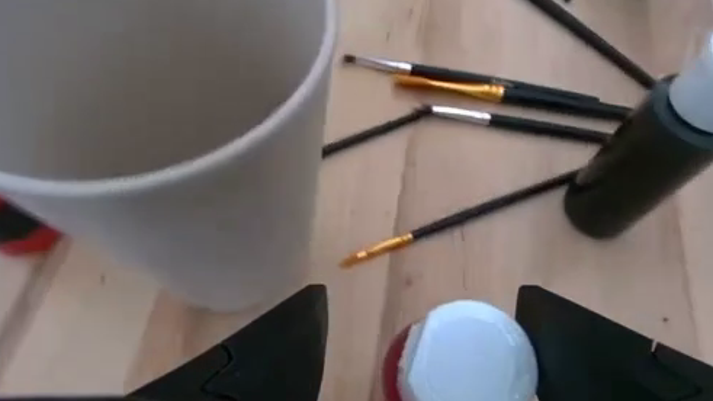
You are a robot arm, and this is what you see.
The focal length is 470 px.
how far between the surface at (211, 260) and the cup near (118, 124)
roughly 2.5 in
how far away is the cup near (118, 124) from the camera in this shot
roughly 6.1 in
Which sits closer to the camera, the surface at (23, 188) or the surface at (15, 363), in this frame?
the surface at (23, 188)
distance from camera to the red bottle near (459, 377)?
roughly 3.6 in
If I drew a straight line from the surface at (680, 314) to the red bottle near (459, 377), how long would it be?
roughly 6.5 in
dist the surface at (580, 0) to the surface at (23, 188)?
roughly 12.6 in
